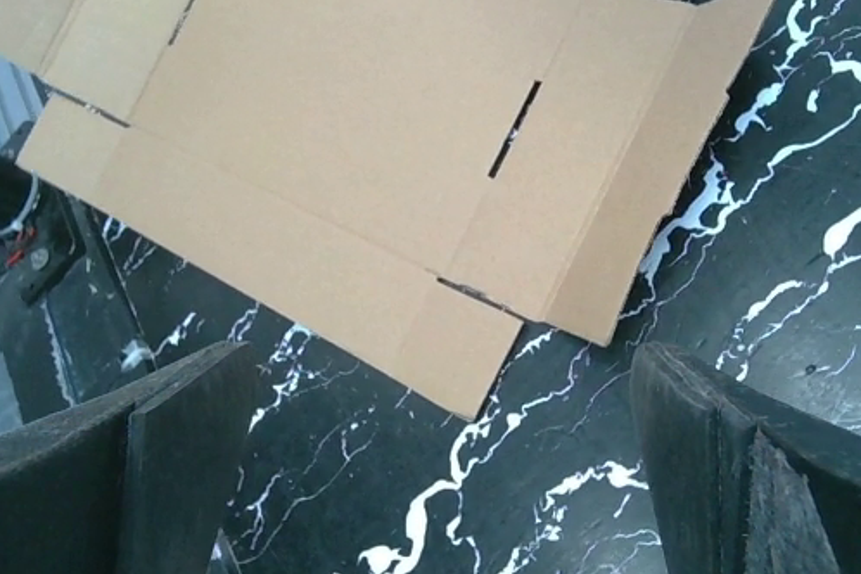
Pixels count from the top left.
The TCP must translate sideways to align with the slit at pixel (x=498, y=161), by 1.0 inches to the right.
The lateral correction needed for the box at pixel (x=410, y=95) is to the left.
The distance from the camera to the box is 15.7 inches.
